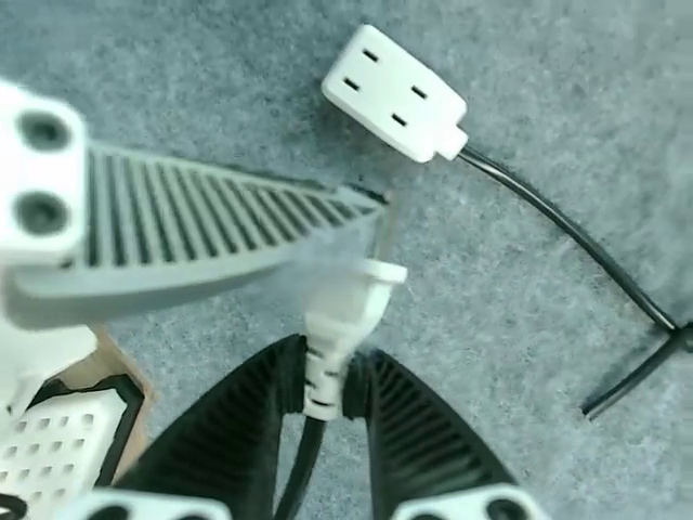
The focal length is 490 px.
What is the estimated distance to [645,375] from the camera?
0.642ft

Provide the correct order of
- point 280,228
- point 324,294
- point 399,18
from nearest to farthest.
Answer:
1. point 280,228
2. point 324,294
3. point 399,18

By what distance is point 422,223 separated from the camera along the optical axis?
199 mm

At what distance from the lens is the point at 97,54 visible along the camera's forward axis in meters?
0.20

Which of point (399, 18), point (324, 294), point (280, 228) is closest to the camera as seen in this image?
point (280, 228)

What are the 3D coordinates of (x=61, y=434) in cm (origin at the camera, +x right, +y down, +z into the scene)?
(-11.4, 6.7, 18.7)

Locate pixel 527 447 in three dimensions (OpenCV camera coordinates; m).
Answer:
(0.069, 0.077, 0.201)

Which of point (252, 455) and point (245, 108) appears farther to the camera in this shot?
point (245, 108)

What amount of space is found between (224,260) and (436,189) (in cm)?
13.8

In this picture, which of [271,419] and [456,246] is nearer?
[271,419]

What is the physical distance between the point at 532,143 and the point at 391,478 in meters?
0.15

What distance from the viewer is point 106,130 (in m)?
0.20

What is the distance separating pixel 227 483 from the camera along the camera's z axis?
82mm

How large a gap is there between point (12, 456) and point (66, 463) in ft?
0.07

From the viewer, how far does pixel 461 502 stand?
0.08 m

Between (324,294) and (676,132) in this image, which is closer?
(324,294)

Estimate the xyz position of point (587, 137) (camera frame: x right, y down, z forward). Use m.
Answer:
(0.091, -0.049, 0.196)

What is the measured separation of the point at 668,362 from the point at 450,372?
0.287 ft

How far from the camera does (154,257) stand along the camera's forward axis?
2.62 inches

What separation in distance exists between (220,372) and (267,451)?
11.4 cm

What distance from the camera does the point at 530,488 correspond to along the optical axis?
201mm

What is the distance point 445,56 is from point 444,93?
0.03 m

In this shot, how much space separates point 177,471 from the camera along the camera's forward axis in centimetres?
8.1
